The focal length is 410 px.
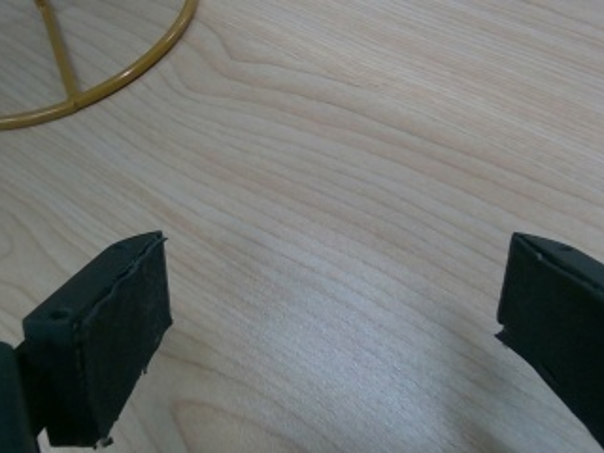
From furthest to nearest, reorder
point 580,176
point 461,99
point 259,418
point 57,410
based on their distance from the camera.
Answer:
1. point 461,99
2. point 580,176
3. point 259,418
4. point 57,410

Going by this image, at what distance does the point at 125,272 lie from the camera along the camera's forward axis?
0.245ft

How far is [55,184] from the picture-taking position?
0.15 meters

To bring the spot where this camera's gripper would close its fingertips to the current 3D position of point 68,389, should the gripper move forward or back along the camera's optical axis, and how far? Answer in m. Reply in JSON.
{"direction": "back", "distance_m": 0.051}

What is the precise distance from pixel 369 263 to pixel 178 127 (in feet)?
0.31

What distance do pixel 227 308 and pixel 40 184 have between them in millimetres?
91

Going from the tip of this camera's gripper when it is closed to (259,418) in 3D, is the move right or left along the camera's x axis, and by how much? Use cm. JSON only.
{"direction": "left", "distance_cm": 1.9}

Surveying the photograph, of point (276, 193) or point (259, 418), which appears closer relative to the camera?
point (259, 418)

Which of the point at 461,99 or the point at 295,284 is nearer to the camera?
the point at 295,284

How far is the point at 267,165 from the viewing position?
0.496 feet

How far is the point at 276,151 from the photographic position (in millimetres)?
154

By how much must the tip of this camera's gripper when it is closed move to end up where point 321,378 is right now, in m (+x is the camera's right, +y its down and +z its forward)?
(-0.002, 0.036, 0.001)

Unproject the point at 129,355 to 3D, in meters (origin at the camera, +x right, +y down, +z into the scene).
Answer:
(-0.032, 0.024, 0.076)

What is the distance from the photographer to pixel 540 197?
13.8 centimetres

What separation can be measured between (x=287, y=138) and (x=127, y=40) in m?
0.10

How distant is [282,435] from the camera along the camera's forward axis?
10.7cm

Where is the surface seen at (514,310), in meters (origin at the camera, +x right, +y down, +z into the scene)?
(0.046, 0.018, 0.089)

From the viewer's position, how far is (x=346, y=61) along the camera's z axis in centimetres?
17.6

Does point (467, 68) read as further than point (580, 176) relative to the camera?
Yes

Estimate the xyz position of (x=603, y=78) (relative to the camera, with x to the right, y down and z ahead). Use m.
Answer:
(0.119, -0.058, 0.162)

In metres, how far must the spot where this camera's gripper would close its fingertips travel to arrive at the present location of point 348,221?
0.03

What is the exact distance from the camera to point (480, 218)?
0.14 m

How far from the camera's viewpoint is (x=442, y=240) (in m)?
0.13

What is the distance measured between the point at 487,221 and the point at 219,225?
89 millimetres

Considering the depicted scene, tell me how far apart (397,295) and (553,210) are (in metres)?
0.06

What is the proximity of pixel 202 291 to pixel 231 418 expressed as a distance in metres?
0.04

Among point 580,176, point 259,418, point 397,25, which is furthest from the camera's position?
point 397,25
